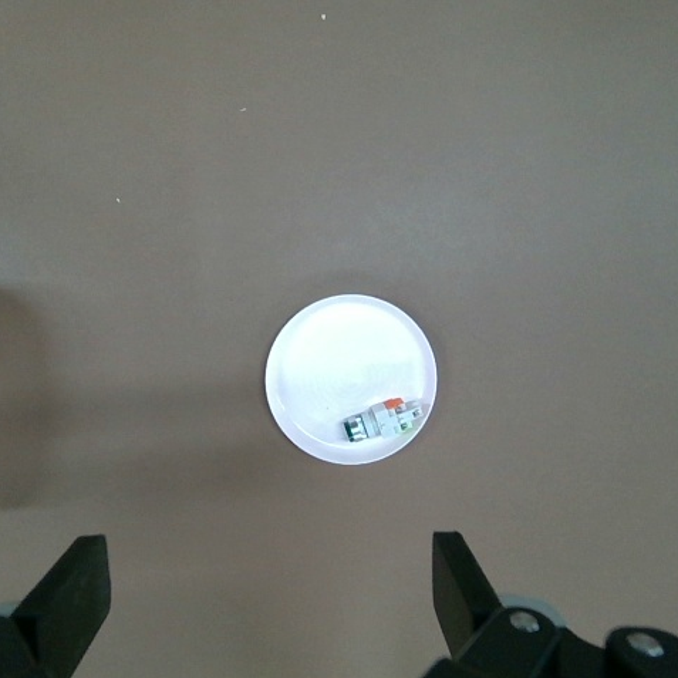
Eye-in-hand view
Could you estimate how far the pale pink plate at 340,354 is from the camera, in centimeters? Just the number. 60.2
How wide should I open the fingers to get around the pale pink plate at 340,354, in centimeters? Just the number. 18.6
